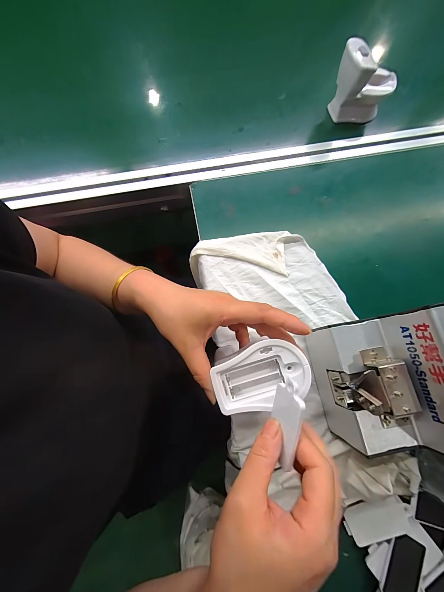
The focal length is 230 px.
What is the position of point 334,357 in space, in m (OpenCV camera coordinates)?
(0.151, 0.082, 0.317)

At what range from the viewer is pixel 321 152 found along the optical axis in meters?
0.400

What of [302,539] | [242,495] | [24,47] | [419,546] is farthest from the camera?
[24,47]

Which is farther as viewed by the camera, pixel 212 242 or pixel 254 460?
pixel 212 242

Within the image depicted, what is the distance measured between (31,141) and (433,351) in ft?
3.709

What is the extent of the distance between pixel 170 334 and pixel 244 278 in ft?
0.522

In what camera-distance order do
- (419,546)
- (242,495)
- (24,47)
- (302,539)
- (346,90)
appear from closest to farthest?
(302,539) → (242,495) → (419,546) → (346,90) → (24,47)

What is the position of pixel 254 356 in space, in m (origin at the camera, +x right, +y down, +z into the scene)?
(0.031, 0.057, 0.223)

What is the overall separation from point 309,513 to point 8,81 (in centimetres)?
111.6

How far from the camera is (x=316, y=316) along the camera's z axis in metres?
0.334

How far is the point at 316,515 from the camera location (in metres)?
0.152

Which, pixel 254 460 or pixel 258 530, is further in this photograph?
pixel 254 460

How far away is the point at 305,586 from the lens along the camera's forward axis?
0.141 metres

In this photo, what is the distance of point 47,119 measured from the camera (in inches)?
28.38

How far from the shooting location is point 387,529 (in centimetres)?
25.8

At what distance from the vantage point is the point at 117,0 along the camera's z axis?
602 millimetres

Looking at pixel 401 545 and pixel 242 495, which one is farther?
pixel 401 545

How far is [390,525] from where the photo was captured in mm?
259

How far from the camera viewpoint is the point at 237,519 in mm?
159

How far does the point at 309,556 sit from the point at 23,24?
108.2cm

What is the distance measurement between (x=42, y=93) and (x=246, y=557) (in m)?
1.092

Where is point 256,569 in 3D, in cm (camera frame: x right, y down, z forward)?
(2.1, 16.3, 14.4)

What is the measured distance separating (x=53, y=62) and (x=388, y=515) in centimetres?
118.2
